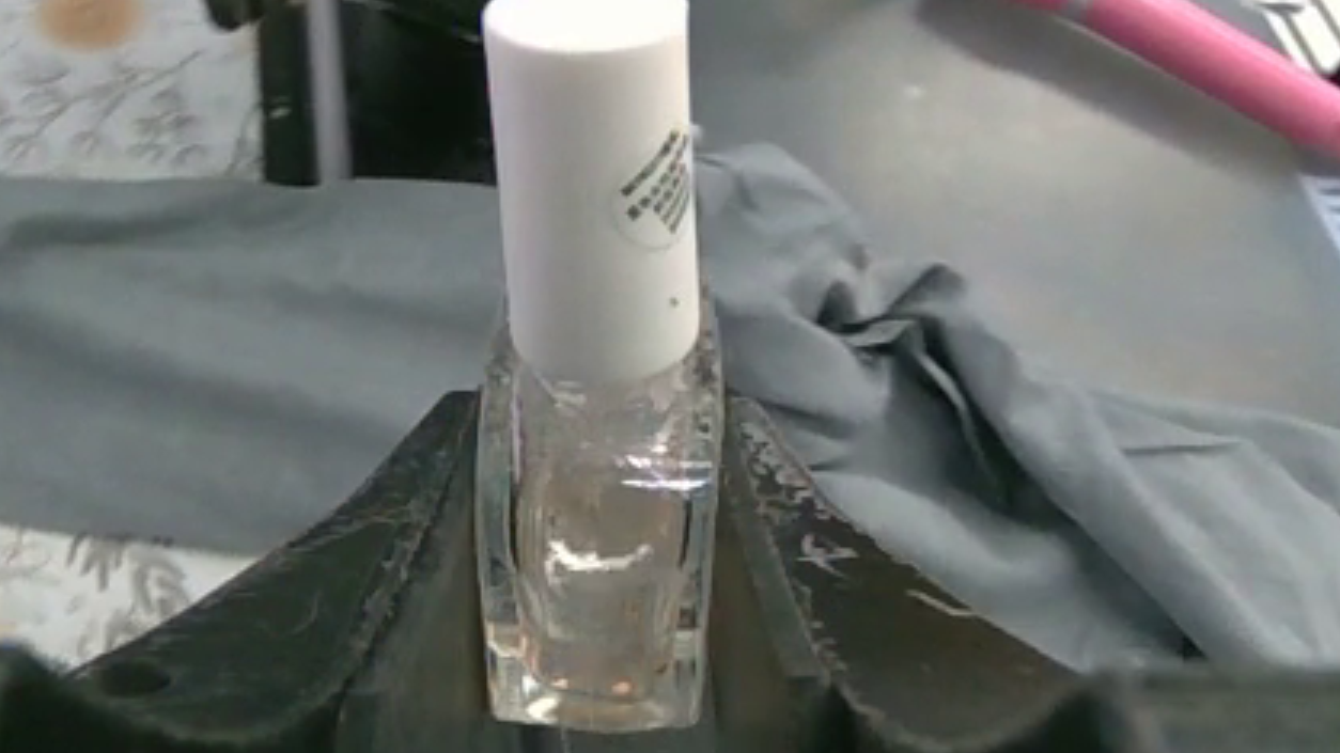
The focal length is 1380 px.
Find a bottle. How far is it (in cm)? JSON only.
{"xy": [607, 376], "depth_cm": 11.2}
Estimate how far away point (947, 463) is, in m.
0.465
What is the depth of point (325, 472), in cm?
42.0
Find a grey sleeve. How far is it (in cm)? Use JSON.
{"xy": [68, 354], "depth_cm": 42.2}
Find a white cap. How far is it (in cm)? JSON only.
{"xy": [578, 30], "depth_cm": 9.9}
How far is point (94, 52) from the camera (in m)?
0.535
